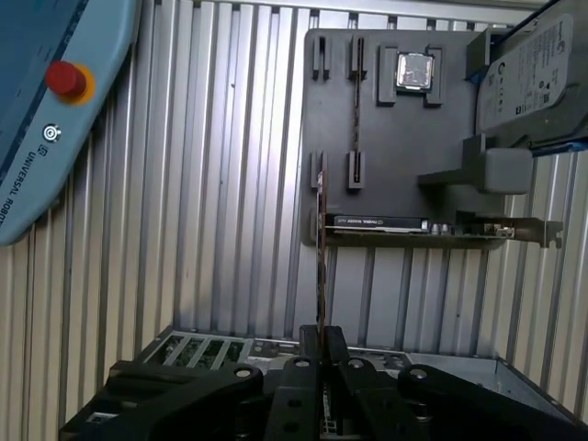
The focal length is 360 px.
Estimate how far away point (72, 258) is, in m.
0.378
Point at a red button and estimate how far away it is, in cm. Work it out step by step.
Position in the image: (64, 78)
Edges: (55, 93), (75, 67)
Apparent size = √((75 − 55)² + (93 − 67)²) = 33 px
True size ≈ 2.8 cm
Distance from the camera = focal length × true size / apparent size = 360 × 2.8 / 33 = 30.5 cm
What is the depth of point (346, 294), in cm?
37.8
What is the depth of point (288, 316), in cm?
38.0
